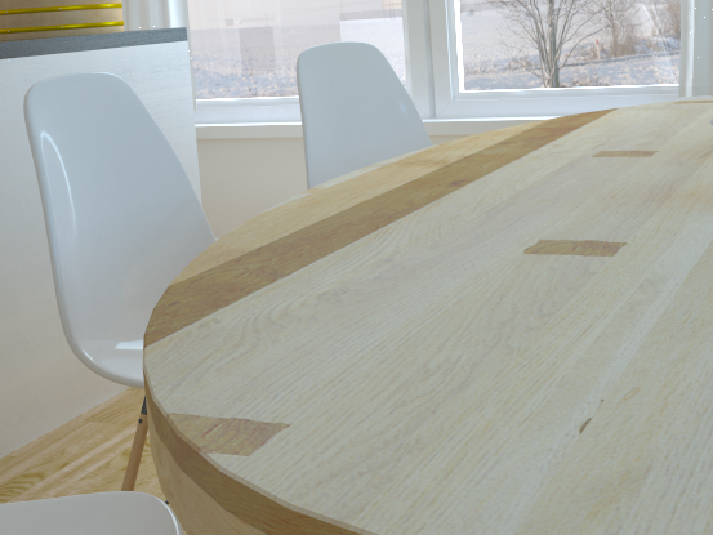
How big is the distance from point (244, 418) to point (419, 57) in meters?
3.55

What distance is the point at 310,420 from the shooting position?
718mm

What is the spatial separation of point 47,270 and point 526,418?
7.51 feet

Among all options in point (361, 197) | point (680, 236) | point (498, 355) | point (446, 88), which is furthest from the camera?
point (446, 88)

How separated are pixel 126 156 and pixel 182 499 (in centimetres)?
125

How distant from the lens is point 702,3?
11.6 feet

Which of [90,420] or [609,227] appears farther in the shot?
[90,420]

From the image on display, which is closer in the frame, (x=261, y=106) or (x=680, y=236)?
(x=680, y=236)

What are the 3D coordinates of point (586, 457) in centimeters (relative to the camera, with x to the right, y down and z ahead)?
(12, 10, 63)

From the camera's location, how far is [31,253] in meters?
2.76

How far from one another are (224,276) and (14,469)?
1.71 m

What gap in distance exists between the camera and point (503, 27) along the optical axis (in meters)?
4.04

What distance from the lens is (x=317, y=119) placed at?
2416 mm

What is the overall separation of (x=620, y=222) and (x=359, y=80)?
1.38 meters

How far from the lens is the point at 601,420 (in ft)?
2.24

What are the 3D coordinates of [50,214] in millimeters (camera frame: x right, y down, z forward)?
(-446, -78, 1679)

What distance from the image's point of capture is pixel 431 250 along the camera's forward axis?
3.81 ft

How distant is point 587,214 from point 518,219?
0.08m

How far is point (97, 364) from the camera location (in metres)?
1.67

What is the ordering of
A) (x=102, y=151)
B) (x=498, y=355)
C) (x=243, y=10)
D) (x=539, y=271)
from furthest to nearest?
(x=243, y=10), (x=102, y=151), (x=539, y=271), (x=498, y=355)

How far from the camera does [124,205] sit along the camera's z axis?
6.17ft

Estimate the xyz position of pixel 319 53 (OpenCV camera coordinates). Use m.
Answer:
(-0.08, -0.47, 2.45)
